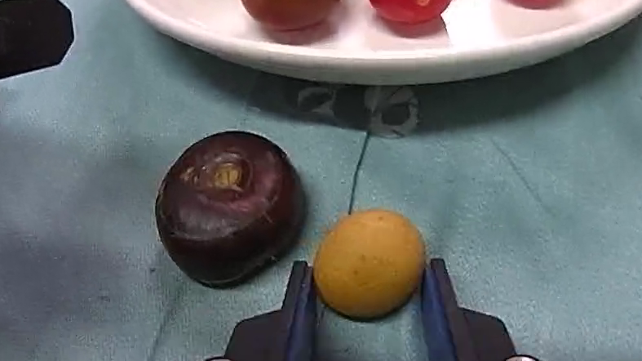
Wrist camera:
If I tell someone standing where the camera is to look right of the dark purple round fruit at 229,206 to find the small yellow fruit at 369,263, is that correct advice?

yes

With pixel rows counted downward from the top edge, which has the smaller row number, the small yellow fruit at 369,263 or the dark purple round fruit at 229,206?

the dark purple round fruit

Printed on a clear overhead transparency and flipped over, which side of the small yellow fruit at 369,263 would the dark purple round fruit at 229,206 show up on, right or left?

right

